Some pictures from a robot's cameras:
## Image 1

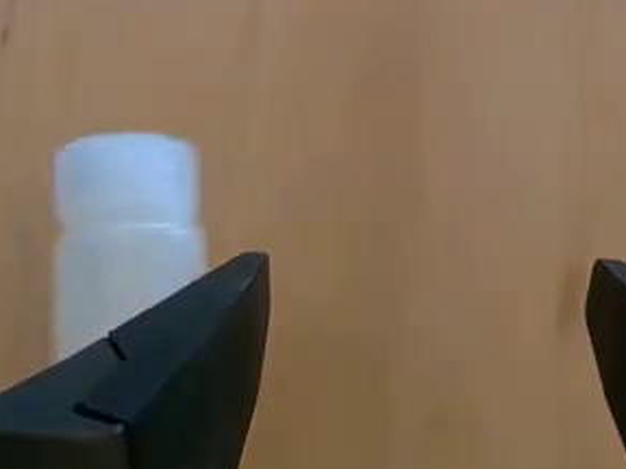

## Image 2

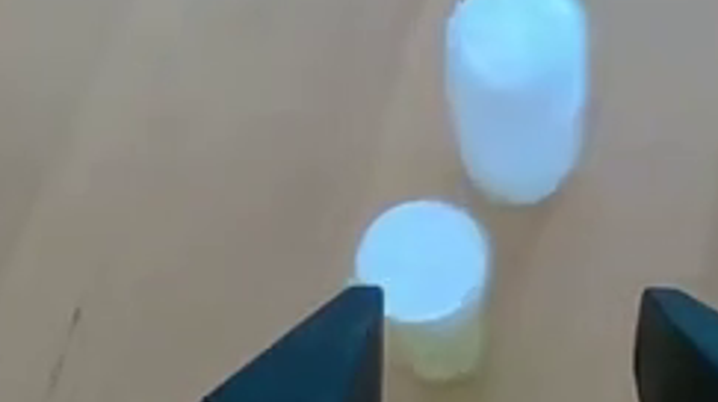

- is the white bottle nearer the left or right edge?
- Right.
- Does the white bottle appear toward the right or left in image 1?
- Left.
